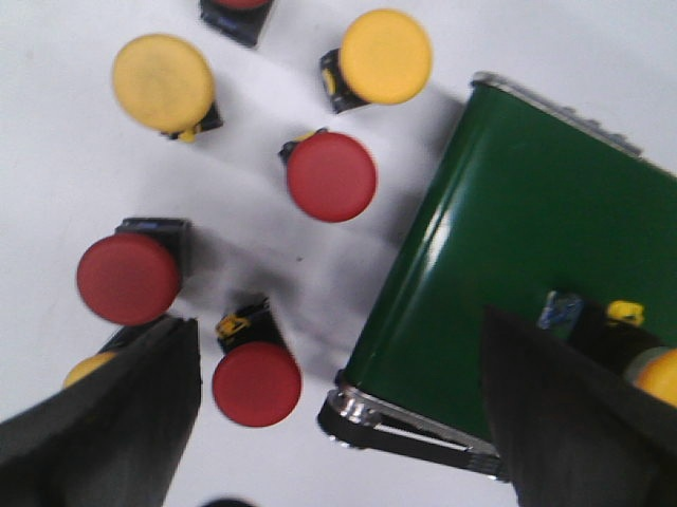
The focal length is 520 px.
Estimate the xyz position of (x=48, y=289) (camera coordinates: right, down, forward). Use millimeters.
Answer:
(-154, 32, 276)

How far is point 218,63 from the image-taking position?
0.27 metres

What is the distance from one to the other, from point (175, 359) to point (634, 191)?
0.723ft

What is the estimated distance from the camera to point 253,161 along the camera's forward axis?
0.927 feet

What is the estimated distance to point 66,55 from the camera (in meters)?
0.26

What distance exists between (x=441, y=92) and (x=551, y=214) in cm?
9.8

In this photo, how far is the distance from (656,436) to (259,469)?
28.1 centimetres

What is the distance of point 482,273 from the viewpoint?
0.770 ft

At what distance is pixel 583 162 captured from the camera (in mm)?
234

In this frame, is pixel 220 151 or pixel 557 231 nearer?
pixel 557 231

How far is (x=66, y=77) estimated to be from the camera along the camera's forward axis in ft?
0.87

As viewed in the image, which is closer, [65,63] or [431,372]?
[431,372]

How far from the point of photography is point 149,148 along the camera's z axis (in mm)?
274

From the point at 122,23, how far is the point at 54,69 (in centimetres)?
4.1

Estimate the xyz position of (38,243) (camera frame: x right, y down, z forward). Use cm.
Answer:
(-15.7, 0.7, 27.3)

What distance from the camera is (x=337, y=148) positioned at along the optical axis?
8.42 inches

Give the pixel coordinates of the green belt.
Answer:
[508,243]

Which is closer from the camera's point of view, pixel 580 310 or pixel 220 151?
pixel 580 310
